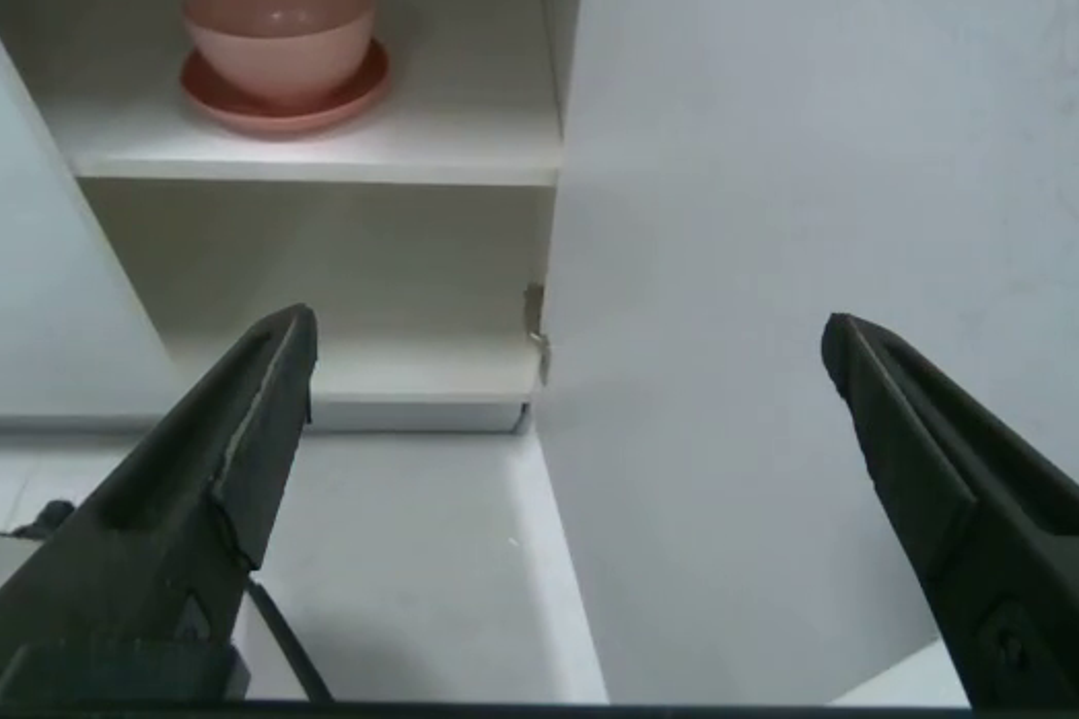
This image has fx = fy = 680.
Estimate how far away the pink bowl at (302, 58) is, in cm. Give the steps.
True span ≈ 11.4 cm
Opposite edges: (211, 65), (365, 54)
Span in pixels = √((365 − 211)² + (65 − 54)²) = 154 px
Distance from the camera = focal length × true span ÷ span in pixels = 680 × 11.4 ÷ 154 = 50.3 cm
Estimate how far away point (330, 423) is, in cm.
81.5
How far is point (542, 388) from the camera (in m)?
0.715
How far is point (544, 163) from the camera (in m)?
0.532
